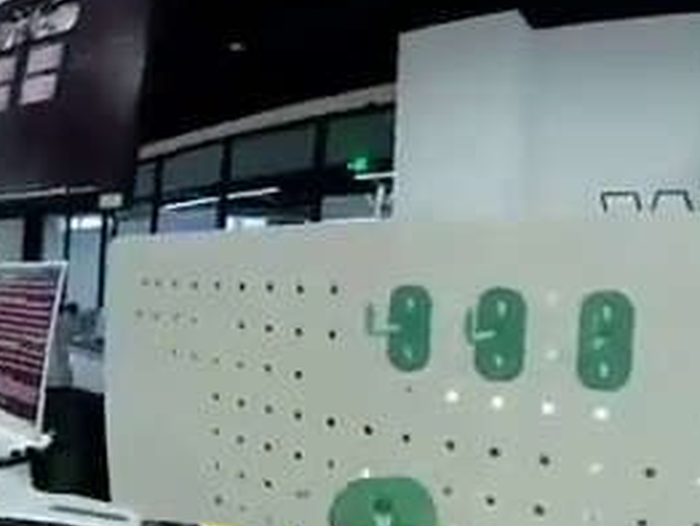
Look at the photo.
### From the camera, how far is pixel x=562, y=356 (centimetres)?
Approx. 24.4 centimetres.

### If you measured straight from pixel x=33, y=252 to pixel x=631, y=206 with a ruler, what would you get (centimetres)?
Approx. 249.4 centimetres.

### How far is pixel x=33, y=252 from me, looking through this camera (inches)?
Approx. 31.3 inches.

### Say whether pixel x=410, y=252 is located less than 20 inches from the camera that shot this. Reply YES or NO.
YES.

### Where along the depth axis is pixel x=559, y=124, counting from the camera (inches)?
Approx. 107.0 inches.

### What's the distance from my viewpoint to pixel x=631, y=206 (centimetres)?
Approx. 245.7 centimetres.

